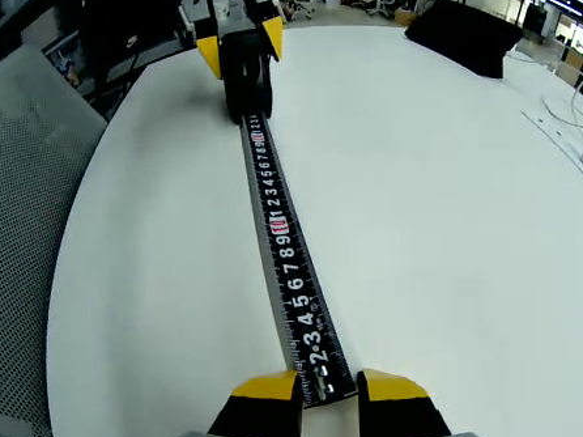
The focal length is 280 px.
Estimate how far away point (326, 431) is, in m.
0.110
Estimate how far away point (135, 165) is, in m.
0.219
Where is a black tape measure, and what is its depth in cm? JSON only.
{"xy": [303, 319], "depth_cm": 13.5}
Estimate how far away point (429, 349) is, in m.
0.133
